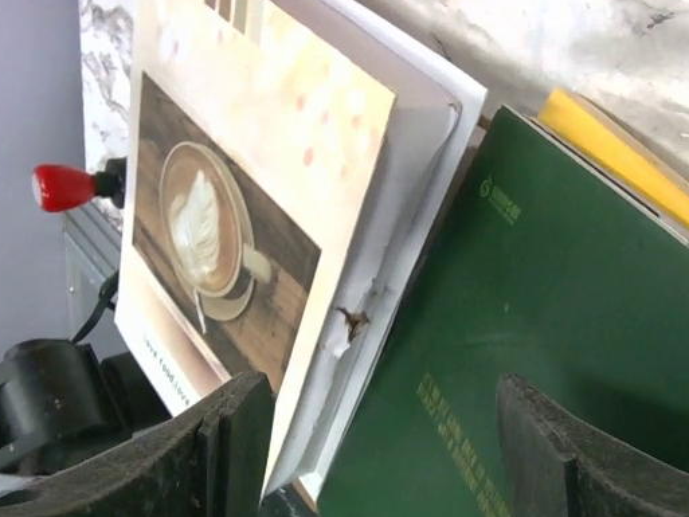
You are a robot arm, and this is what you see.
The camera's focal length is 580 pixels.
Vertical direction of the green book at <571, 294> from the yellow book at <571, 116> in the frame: down
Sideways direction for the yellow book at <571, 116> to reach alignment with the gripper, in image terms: left.
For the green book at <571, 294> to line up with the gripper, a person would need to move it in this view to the left.
